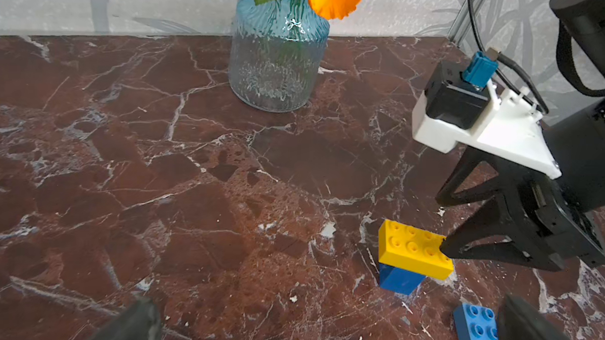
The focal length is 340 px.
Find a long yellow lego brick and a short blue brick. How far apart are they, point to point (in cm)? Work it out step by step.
Long yellow lego brick: pixel (407, 245), depth ≈ 30.1 cm
Short blue brick: pixel (474, 318), depth ≈ 31.5 cm
Difference across the image ≈ 9.6 cm
Depth difference = 31.5 - 30.1 = 1.4 cm
Total distance = √(difference across the image² + depth difference²) = √(9.6² + 1.4²) = 9.7 cm
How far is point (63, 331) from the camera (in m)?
0.238
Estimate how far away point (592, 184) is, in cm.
20.9
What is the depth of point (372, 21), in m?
0.765
